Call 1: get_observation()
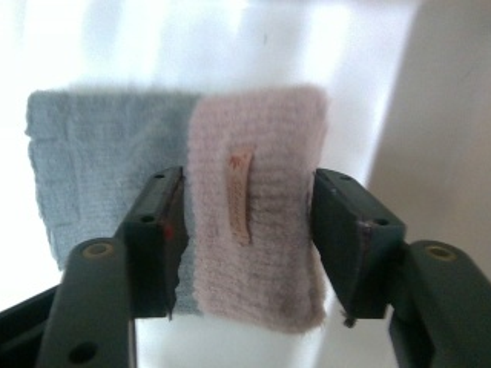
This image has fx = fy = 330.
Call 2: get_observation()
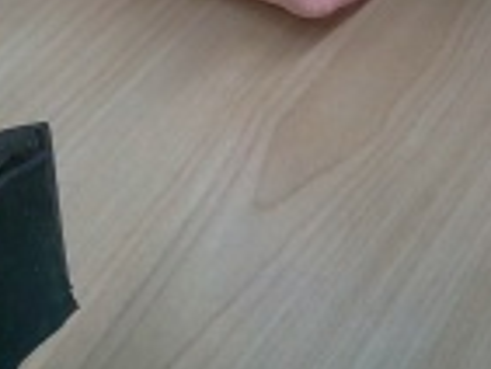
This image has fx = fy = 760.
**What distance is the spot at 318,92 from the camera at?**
Approx. 18.5cm

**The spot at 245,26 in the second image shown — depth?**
Approx. 20.5cm

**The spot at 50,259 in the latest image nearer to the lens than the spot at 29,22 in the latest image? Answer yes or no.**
Yes

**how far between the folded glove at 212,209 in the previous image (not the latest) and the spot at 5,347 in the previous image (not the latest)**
Approx. 7.2cm

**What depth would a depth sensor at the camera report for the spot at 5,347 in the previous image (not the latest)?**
Approx. 5.7cm

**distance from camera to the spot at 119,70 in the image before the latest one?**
Approx. 17.2cm

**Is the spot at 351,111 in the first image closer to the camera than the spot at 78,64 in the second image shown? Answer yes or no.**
Yes

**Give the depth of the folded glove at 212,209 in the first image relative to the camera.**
Approx. 11.8cm

